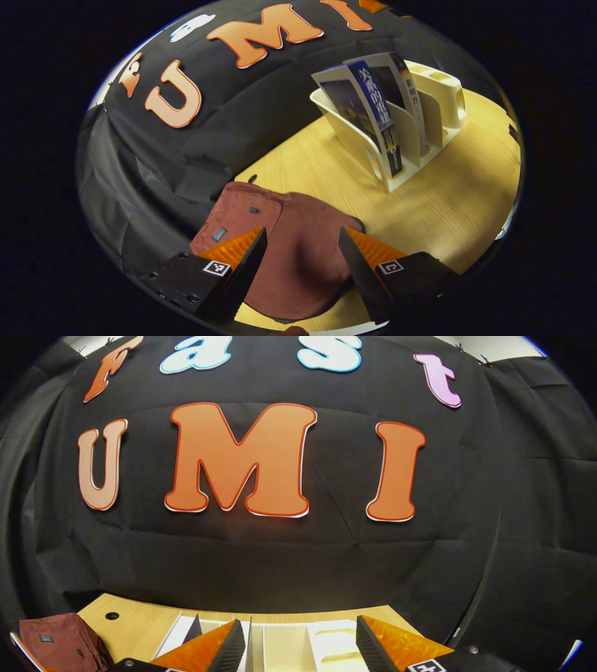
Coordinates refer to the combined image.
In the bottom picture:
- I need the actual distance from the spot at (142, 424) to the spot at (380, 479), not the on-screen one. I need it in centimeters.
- 62 cm
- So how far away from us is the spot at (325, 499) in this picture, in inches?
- 21 in
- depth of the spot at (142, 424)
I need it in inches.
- 17 in
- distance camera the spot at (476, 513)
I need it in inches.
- 23 in
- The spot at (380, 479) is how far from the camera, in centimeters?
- 52 cm
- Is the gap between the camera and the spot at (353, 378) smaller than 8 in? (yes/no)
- No
